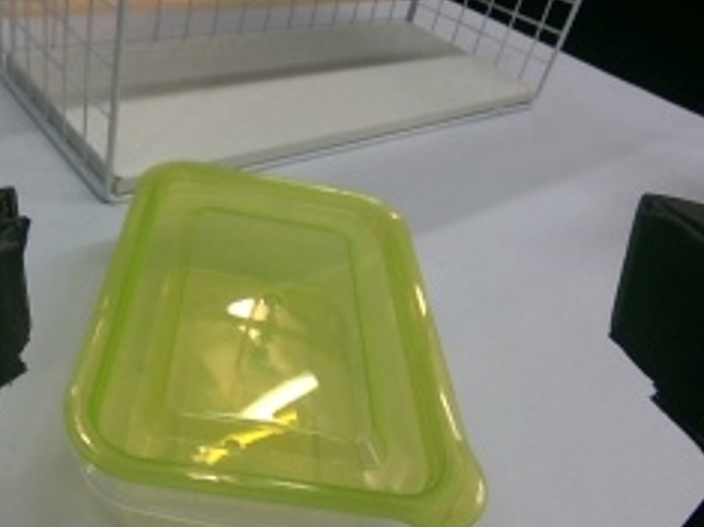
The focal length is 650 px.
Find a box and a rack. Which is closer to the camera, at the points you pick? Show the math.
Box: at (271, 357), depth ~ 25.9 cm
Rack: at (286, 4), depth ~ 62.5 cm
Depths: 25.9 < 62.5
Answer: box
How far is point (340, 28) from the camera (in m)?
0.58
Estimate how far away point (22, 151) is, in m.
0.35
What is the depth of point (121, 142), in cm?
35.4
